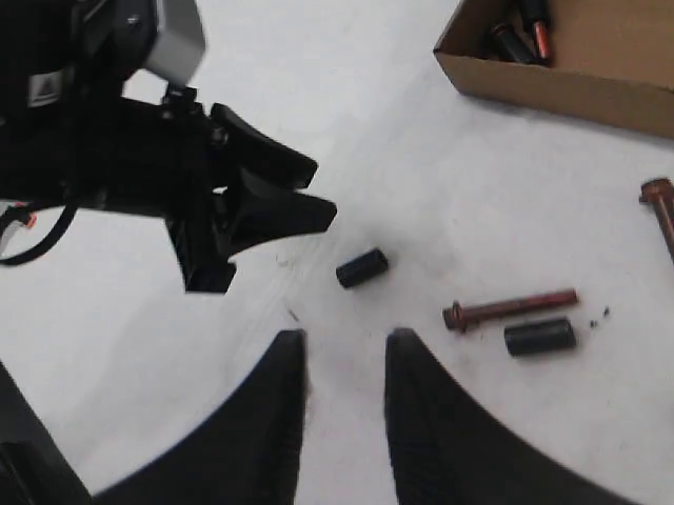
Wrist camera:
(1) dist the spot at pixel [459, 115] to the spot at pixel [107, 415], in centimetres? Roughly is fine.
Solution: 38
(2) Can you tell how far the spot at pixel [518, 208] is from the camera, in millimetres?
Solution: 322
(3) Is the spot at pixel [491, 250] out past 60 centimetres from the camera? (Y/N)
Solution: N
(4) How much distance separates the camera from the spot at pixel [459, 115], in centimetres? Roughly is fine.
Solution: 37
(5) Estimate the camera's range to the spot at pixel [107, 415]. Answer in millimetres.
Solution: 440
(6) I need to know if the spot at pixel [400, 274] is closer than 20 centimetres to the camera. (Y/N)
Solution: N
